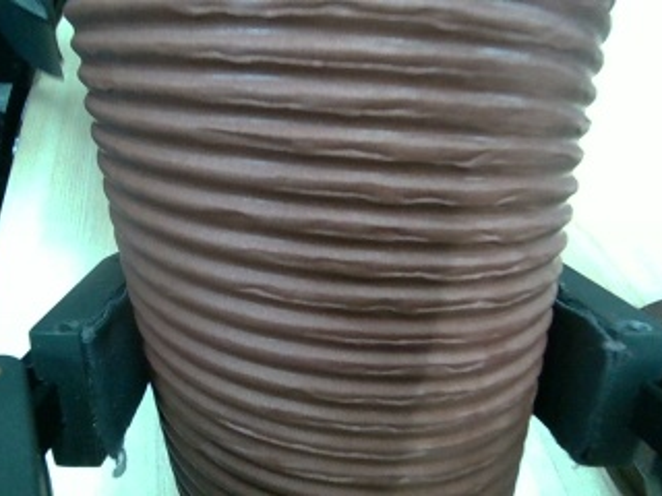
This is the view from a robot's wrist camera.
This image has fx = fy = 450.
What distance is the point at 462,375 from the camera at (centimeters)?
6.2 cm
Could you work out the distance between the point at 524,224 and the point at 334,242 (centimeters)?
2.4 cm
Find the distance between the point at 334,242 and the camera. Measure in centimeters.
5.2 cm
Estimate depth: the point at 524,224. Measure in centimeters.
5.8 cm
